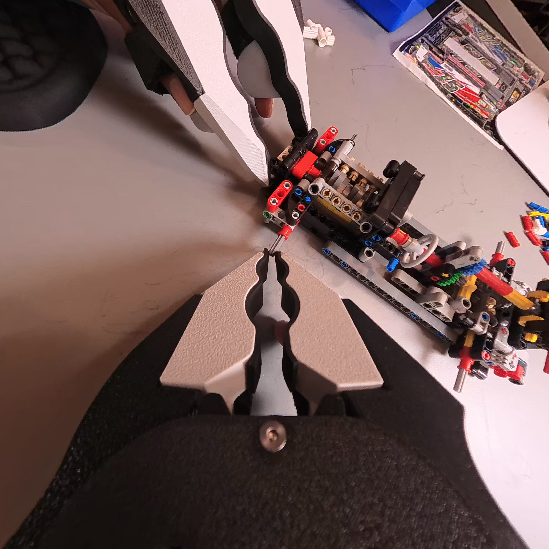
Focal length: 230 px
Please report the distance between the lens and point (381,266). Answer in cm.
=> 17.9 cm
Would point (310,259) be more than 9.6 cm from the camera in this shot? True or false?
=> True
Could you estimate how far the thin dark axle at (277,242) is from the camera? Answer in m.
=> 0.151 m
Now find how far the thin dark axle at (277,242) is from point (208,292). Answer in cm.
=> 6.7 cm
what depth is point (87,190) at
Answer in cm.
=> 15.0 cm
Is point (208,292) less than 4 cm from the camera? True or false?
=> False
